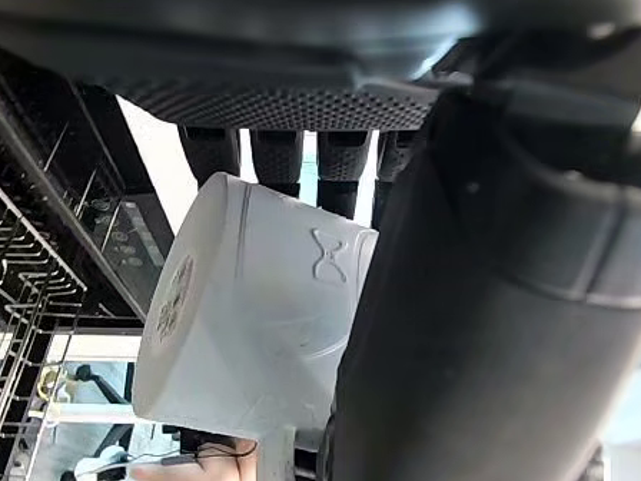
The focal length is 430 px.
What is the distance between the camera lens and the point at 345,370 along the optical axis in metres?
0.07

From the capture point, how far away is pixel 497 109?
45mm

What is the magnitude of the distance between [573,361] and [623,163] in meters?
0.02

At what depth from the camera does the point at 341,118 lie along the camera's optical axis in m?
0.09

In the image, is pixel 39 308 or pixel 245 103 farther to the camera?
pixel 39 308

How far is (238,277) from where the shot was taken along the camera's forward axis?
0.326 ft

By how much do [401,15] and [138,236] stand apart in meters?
0.43

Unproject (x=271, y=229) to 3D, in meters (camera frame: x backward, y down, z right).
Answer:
(-0.106, -0.003, -0.012)

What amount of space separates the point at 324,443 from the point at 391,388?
0.091 feet

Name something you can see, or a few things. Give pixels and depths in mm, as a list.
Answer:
- cup (256, 317): 99 mm

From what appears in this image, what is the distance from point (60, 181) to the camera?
35.8 cm

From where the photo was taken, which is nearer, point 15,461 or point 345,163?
point 345,163

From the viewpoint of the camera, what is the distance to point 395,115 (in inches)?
3.35

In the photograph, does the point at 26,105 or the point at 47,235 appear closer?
the point at 26,105

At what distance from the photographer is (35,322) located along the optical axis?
1.996 feet

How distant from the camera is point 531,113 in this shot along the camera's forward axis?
4.6 cm

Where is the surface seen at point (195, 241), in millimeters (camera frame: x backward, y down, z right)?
(-117, 0, -35)
